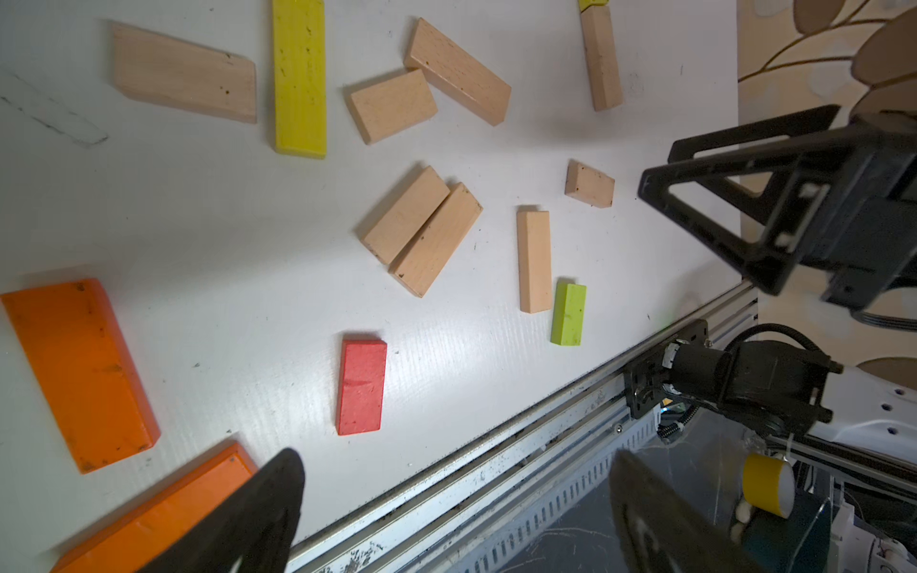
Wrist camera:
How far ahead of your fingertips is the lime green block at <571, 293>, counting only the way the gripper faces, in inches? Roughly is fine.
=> 9
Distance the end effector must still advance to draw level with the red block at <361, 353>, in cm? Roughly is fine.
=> 12
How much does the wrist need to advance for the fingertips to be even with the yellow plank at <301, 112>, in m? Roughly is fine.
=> 0.16
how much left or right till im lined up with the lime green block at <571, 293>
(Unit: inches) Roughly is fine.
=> right 5
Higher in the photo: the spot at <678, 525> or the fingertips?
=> the fingertips
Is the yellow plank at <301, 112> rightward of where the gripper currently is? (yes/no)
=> no
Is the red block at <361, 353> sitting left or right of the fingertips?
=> left
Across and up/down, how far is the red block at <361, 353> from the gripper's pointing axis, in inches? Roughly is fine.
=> left 3 and down 2
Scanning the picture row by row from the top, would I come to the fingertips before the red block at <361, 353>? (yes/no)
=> no
